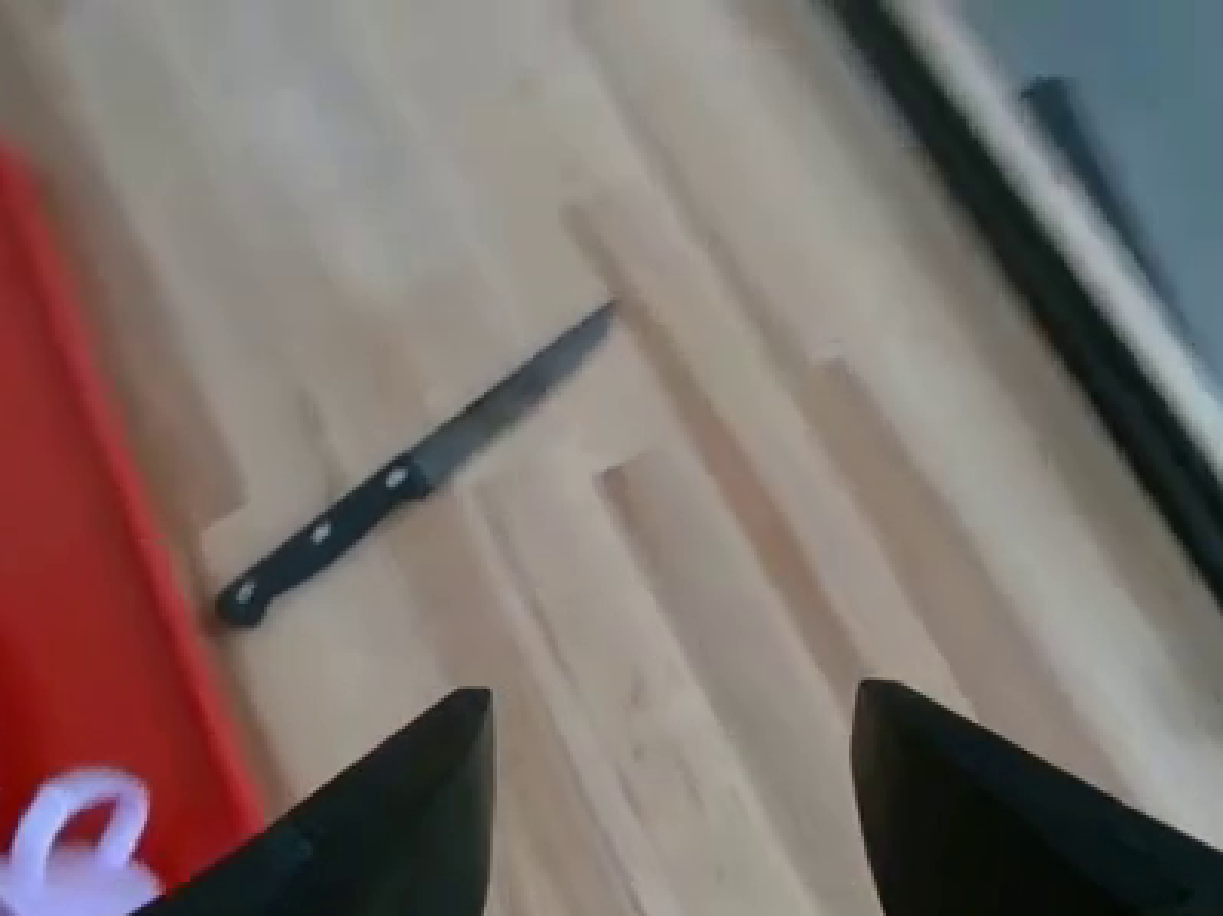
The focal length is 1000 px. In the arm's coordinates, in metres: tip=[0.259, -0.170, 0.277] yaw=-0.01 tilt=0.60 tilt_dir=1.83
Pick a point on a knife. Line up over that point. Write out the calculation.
Knife: pixel (409, 473)
Where the gripper would land: (733, 763)
Gap right in the image ≈ -0.130 m
Gap up in the image ≈ 0.117 m
Image right, in the arm's axes = (cos(yaw), sin(yaw)) = (cos(-0.01), sin(-0.01)) = (1.000, -0.010)
Image up, in the arm's axes = (-sin(yaw), cos(yaw)) = (0.010, 1.000)
Move = gap right × image right + gap up × image up = -0.130 × (1.000, -0.010) + 0.117 × (0.010, 1.000) = (-0.129, 0.118) m
Target = tip + move = (0.259, -0.170) + (-0.129, 0.118) = (0.130, -0.052) m
Distance to move = √((-0.129)² + 0.118²) = 0.175 m
Lined up already (within 0.02 m)? 0.175 ≥ 0.02, so no
